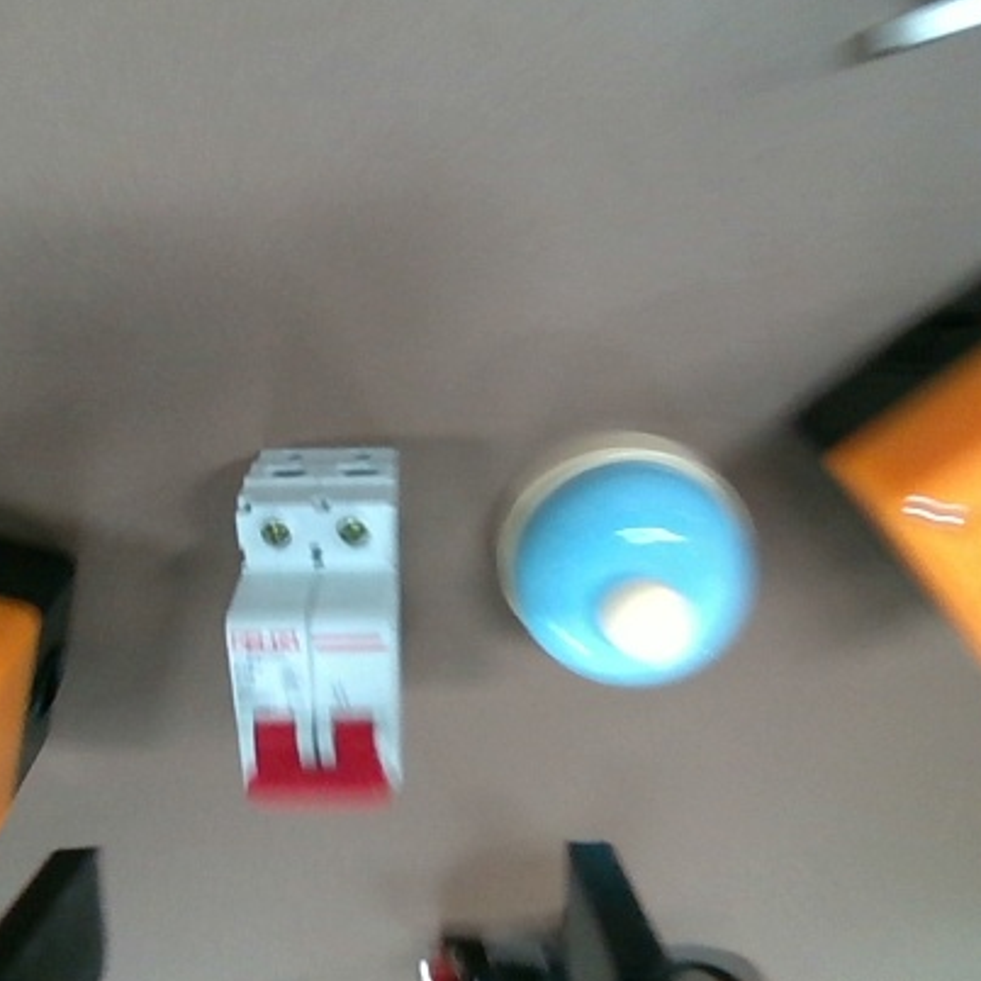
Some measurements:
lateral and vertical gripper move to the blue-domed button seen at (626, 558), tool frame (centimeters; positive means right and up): +7, +5
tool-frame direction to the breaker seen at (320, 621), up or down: up
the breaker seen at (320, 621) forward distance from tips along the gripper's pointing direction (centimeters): 4
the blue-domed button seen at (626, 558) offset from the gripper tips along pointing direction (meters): 0.06
